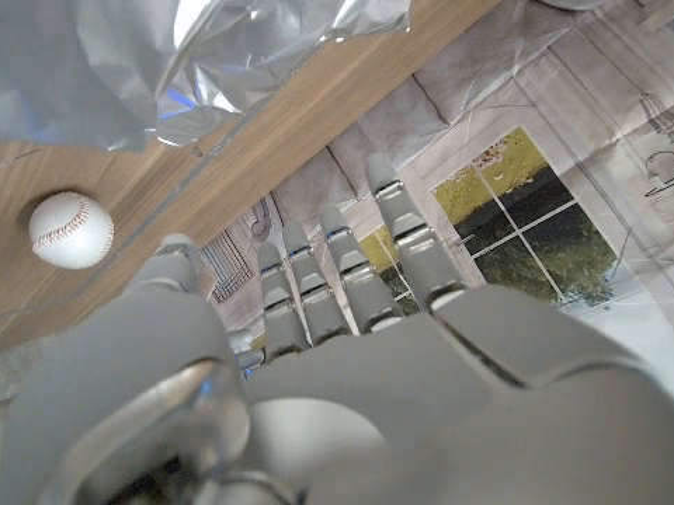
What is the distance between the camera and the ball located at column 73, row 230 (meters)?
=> 0.265 m, roughly.
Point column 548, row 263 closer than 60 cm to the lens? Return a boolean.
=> True
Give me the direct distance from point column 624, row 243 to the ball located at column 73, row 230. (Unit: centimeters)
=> It comes to 64.6 cm.
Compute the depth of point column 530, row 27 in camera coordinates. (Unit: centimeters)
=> Close to 50.2 cm.
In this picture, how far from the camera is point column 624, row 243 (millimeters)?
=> That's 462 mm.
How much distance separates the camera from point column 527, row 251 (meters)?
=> It's roughly 0.510 m from the lens.
